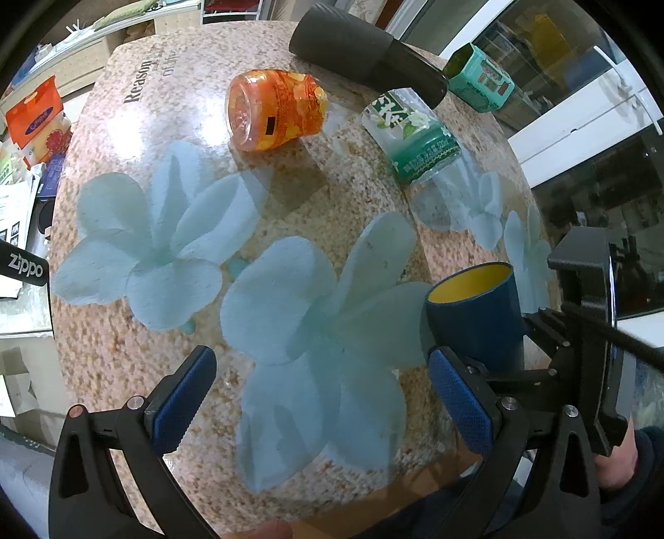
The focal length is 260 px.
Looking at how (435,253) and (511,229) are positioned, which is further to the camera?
(511,229)

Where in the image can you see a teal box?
(482, 79)

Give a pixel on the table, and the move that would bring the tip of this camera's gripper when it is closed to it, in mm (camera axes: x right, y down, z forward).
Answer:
(291, 199), offset (-27, -93, 57)

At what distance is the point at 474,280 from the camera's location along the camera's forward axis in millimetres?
194

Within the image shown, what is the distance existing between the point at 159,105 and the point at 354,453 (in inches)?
14.03

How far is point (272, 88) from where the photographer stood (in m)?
0.13

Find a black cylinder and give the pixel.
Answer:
(365, 50)

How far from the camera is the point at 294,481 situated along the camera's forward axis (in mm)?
148

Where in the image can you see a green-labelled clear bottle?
(411, 137)

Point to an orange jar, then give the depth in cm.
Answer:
(274,110), 13.5 cm

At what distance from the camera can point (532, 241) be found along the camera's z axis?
298 mm

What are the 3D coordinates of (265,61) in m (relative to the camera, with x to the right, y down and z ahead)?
(-0.071, -0.247, 0.210)

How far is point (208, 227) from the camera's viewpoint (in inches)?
6.49

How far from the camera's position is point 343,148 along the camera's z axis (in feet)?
0.70

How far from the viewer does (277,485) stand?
143 millimetres

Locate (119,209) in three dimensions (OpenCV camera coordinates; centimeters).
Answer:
(-16.0, -5.1, 14.4)

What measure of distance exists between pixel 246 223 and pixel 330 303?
0.274 ft

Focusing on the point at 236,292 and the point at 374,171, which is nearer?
the point at 236,292

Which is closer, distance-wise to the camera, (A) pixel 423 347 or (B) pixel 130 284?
(B) pixel 130 284

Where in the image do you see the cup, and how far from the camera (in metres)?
[477, 315], 0.148 metres

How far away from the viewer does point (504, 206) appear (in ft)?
0.93

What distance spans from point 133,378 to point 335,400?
14.9cm

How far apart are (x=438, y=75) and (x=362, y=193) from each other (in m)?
0.18
